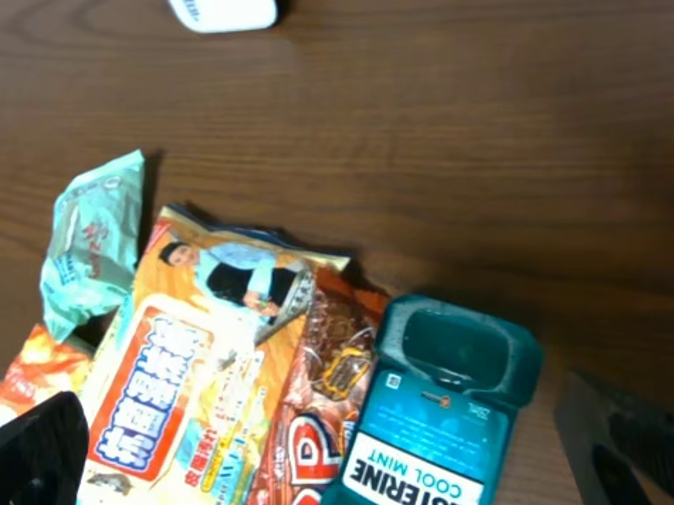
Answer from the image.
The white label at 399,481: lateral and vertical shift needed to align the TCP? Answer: Roughly 3.8 cm to the right and 9.6 cm down.
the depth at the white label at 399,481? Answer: The camera is 19.2 cm from the white label at 399,481.
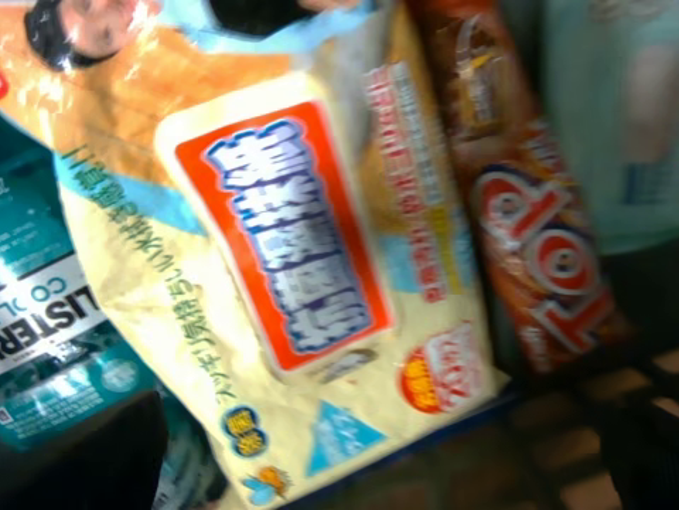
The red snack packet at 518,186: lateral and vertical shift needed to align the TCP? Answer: Roughly 5.4 cm to the right and 1.7 cm up.
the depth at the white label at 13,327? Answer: The camera is 15.2 cm from the white label at 13,327.
